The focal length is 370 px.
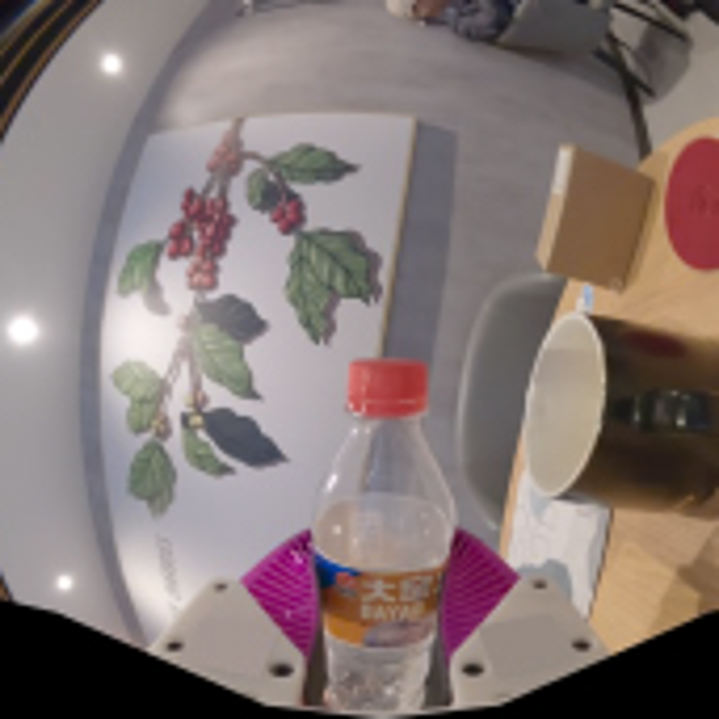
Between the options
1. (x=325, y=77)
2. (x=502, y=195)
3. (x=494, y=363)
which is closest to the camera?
(x=494, y=363)

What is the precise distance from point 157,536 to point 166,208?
4.531 feet

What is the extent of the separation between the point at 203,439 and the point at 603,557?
1288 millimetres

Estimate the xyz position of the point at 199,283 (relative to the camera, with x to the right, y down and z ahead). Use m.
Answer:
(-0.575, -0.278, 1.218)

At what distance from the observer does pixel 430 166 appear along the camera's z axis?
112.0 cm

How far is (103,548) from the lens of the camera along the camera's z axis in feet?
4.56

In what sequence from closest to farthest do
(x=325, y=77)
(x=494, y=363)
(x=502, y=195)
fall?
(x=494, y=363), (x=502, y=195), (x=325, y=77)

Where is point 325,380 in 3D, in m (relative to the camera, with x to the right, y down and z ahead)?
(-0.107, 0.065, 1.161)

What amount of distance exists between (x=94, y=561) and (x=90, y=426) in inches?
33.79

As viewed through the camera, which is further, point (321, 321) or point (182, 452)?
point (182, 452)

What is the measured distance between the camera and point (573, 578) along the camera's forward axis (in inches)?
8.87

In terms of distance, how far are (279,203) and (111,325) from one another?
881mm

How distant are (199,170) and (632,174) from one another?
1463 millimetres

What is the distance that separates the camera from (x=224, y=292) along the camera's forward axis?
1203mm

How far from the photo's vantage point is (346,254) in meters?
1.14

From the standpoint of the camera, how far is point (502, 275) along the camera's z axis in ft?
3.60

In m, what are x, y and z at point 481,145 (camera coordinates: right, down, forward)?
(0.415, -0.772, 1.092)

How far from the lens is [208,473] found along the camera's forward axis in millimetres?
1239

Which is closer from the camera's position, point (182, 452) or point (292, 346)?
point (292, 346)

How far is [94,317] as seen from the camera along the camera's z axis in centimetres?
133.1

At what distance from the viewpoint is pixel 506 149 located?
3.544 ft

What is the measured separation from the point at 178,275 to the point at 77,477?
3.921ft

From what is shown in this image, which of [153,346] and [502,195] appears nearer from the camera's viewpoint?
[502,195]
